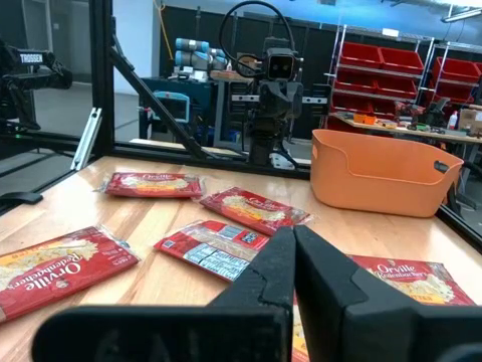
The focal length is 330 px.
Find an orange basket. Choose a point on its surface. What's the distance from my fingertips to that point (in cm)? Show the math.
Where the fingertips would meet: pixel (290, 238), depth ≈ 10.9 cm
Orange basket: pixel (408, 170), depth ≈ 72.6 cm
Forward = object depth − fingertip depth = 72.6 − 10.9 = 61.7 cm
Right of the fingertips ≈ 32.4 cm
Down from the fingertips ≈ -4.5 cm
Straight-line distance = √(forward² + right² + down²) = √(61.7² + 32.4² + (-4.5)²) = 69.8 cm
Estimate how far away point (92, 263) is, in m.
0.35
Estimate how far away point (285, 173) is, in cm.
74.1
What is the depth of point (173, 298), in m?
0.33
